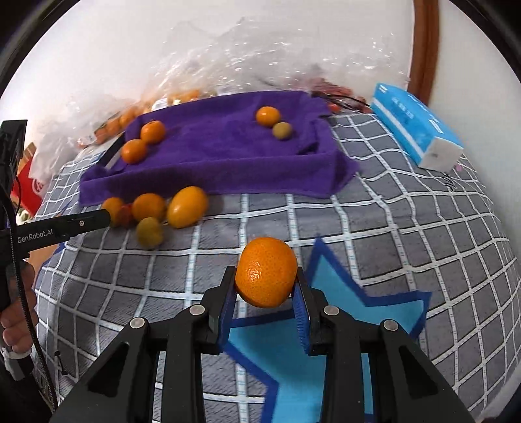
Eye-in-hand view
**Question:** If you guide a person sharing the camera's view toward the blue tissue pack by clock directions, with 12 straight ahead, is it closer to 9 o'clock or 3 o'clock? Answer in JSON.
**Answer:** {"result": "3 o'clock"}

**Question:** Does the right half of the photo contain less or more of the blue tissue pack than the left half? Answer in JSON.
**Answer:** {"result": "more"}

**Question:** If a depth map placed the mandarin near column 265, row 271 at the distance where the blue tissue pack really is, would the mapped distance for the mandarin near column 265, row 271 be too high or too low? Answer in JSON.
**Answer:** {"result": "too high"}

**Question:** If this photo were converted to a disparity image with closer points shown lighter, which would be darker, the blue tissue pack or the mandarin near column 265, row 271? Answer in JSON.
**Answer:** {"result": "the blue tissue pack"}

